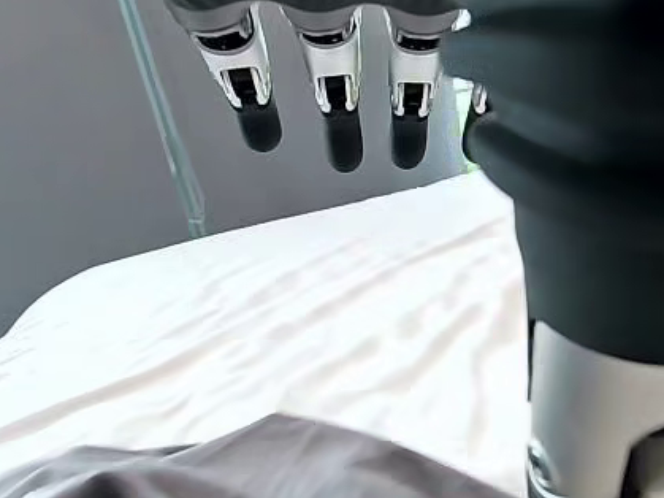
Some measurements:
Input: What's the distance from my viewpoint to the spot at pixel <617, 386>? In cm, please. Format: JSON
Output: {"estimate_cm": 7.2}
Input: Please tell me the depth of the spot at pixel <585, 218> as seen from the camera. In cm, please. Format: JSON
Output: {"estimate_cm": 6.1}
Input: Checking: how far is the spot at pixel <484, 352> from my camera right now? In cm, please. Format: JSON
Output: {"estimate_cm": 36.9}
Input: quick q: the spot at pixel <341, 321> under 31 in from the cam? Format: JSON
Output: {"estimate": true}
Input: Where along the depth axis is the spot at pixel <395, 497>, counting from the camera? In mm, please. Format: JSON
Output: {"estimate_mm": 208}
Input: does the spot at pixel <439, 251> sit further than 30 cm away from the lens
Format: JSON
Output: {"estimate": true}
